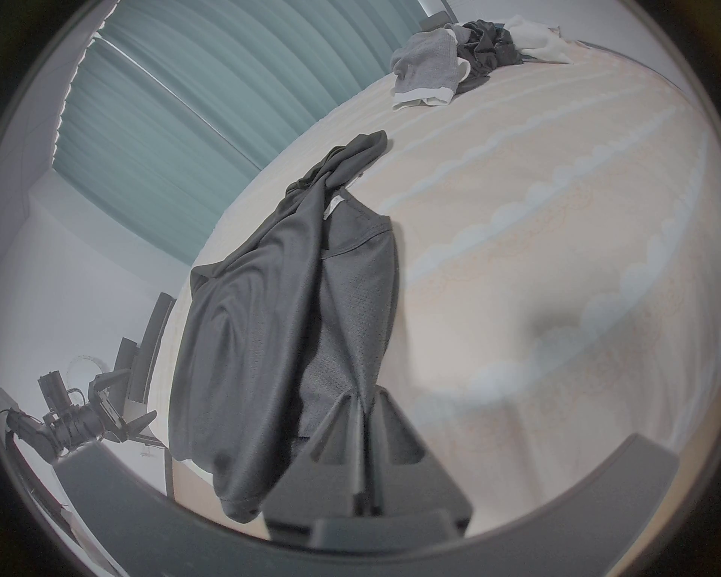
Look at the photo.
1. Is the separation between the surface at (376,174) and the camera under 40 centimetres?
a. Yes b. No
a
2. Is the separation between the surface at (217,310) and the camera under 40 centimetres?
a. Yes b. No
a
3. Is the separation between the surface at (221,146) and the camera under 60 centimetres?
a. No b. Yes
a
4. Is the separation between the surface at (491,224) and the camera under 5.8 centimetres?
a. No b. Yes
a
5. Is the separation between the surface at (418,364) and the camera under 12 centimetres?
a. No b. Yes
b
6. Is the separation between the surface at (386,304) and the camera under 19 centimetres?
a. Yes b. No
a
